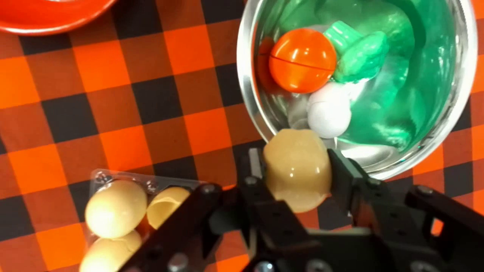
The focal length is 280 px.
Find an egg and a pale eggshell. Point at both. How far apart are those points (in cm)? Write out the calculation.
Egg: at (116, 204), depth ≈ 22.0 cm
Pale eggshell: at (167, 201), depth ≈ 23.9 cm
Difference in the image plane ≈ 3.5 cm
Depth difference = 23.9 − 22.0 = 1.9 cm
Total distance = √(difference in the image plane² + depth difference²) = √(3.5² + 1.9²) = 4.0 cm
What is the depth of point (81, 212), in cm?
26.9
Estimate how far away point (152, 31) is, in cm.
25.4
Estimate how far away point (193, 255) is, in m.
0.09
